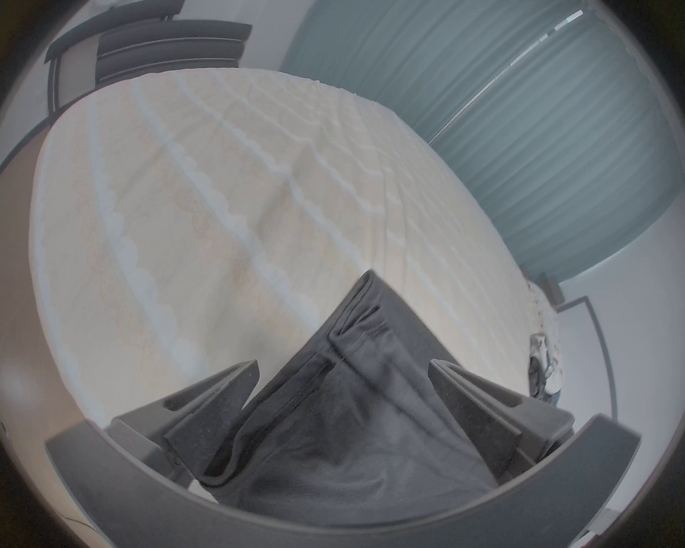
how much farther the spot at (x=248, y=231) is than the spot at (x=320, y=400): 1 in.
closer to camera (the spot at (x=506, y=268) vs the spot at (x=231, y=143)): The spot at (x=231, y=143).
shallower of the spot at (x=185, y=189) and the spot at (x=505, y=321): The spot at (x=185, y=189).
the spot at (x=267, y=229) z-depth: 6 in.
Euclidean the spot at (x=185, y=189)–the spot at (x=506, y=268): 39 in.
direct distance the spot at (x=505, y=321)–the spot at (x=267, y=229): 22 in.
